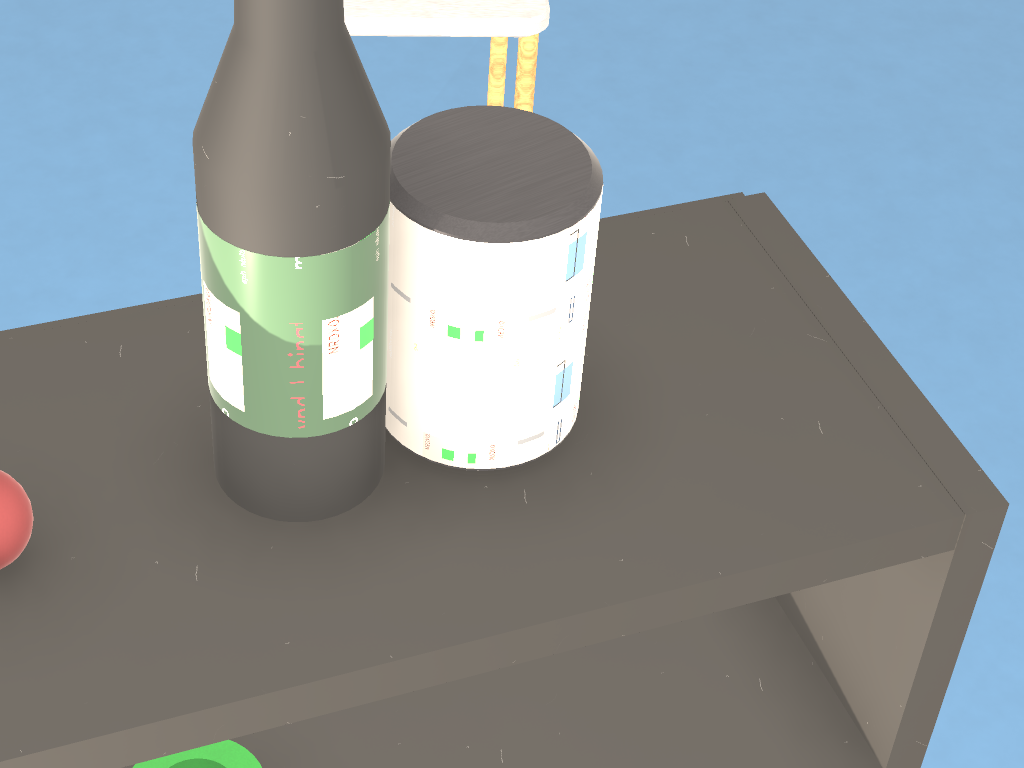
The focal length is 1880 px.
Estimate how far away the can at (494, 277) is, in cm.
65.3
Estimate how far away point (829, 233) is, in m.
3.05
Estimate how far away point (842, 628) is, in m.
0.77
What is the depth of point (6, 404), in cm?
67.6
